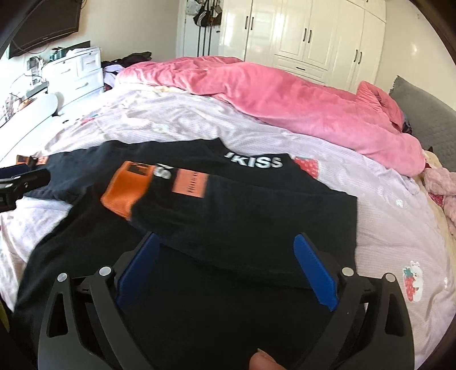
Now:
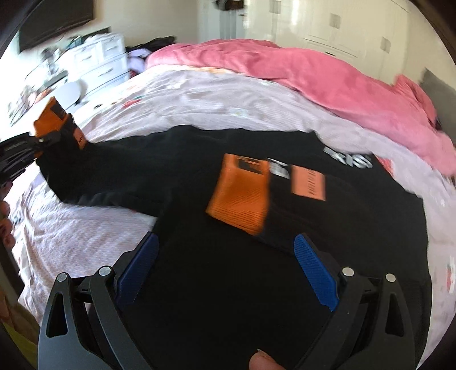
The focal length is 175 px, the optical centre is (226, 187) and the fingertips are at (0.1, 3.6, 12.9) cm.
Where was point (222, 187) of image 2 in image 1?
[112, 185]
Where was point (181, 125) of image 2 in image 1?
[110, 140]
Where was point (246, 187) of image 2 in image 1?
[129, 185]
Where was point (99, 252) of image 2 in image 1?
[42, 229]
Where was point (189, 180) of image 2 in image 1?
[99, 181]
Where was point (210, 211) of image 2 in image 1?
[101, 201]
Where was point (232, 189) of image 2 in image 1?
[118, 186]
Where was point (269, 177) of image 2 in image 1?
[151, 178]
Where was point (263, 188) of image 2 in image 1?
[143, 186]
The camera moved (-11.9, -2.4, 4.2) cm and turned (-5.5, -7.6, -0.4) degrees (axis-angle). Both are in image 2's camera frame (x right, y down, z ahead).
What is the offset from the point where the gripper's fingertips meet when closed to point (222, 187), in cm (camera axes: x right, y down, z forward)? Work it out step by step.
In image 1: (112, 185)
Lens distortion: too large to triangulate
Estimated depth: about 17.0 cm
Right of the camera = (x - centre x) * depth / focal length = (222 - 226) * 17.0 / 175 = -0.4 cm
Down from the camera = (y - centre y) * depth / focal length = (187 - 187) * 17.0 / 175 = 0.0 cm
Offset = (right, down, depth) - fingertips = (-0.4, 0.0, 17.0) - (0.1, 3.6, 12.9) = (-0.5, -3.6, 4.1) cm
Between the fingers? no
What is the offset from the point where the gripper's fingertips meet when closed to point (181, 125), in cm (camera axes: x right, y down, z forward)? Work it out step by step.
In image 1: (110, 140)
Lens distortion: too large to triangulate
Estimated depth: about 25.5 cm
Right of the camera: about -7.0 cm
Down from the camera: about -9.6 cm
Offset = (right, down, depth) - fingertips = (-7.0, -9.6, 25.5) - (0.1, 3.6, 12.9) = (-7.1, -13.2, 12.6) cm
Between the fingers? no
